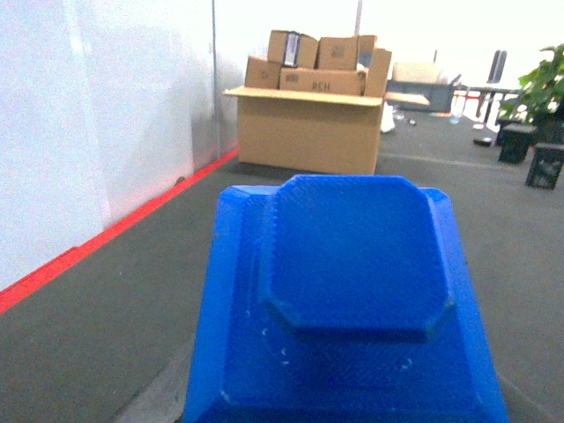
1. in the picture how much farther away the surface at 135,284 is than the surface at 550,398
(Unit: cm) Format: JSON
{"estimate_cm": 16.7}
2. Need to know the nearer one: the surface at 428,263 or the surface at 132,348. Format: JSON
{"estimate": "surface at 428,263"}
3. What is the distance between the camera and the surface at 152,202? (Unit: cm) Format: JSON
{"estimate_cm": 90.1}
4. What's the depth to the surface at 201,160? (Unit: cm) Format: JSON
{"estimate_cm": 115.0}
